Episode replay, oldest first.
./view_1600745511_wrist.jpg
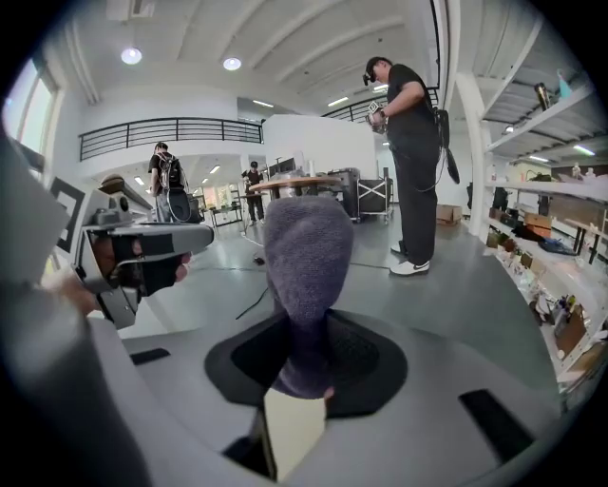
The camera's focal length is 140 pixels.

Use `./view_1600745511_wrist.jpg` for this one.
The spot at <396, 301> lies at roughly 2.3 feet from the camera.
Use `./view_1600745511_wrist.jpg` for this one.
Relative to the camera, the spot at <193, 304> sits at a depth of 2.7 feet.
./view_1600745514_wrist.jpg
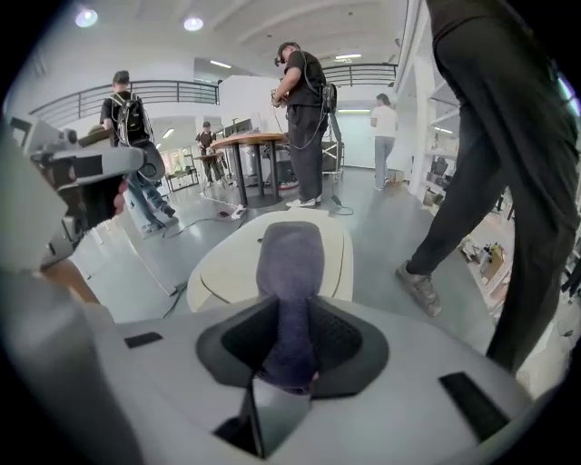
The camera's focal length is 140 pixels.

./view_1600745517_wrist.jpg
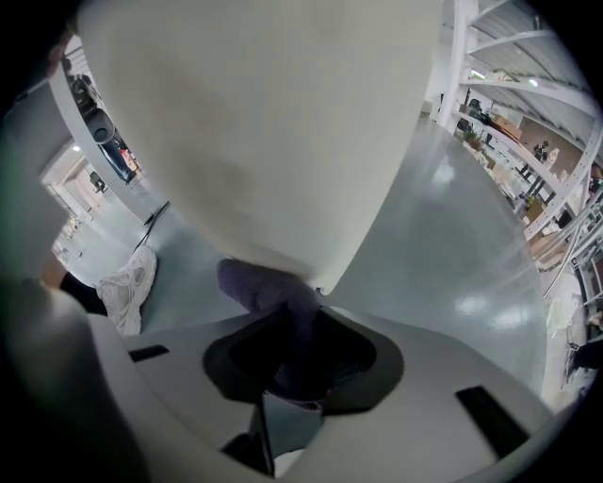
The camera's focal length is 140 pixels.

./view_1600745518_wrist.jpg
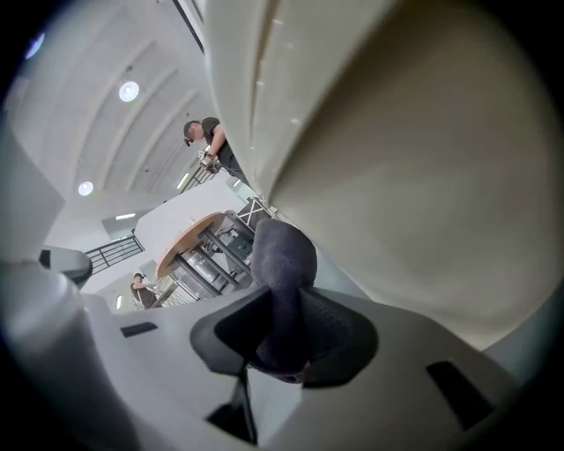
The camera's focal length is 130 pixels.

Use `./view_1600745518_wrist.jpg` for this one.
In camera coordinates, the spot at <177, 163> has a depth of 18.6 feet.
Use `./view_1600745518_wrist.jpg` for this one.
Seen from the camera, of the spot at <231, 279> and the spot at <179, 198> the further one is the spot at <179, 198>.
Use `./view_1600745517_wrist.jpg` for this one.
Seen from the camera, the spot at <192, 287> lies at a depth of 0.8 feet.
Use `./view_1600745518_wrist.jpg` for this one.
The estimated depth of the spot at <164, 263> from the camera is 3.0 feet.
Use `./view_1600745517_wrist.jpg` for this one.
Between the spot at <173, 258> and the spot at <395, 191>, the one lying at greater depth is the spot at <395, 191>.
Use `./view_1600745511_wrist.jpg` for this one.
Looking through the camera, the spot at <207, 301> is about 2.8 feet away.
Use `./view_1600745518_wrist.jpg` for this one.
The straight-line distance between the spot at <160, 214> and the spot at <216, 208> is 6.8 feet.
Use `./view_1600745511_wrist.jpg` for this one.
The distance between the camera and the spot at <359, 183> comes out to 7.6 feet.
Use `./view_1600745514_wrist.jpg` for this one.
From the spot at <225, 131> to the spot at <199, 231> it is 13.7 feet.
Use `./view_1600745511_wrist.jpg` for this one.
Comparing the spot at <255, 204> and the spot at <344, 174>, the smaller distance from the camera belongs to the spot at <344, 174>.
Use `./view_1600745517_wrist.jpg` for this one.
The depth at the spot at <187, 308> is 0.7 feet.
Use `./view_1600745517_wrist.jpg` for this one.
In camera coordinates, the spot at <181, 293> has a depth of 0.8 feet.
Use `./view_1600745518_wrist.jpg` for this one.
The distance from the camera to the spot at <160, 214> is 11.0 feet.
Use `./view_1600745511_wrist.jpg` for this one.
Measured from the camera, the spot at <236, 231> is 10.2 feet away.
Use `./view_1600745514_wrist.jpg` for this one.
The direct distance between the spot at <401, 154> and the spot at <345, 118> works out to 8.2 feet.
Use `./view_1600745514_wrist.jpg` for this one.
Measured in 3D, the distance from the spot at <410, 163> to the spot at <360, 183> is 11.7 feet.
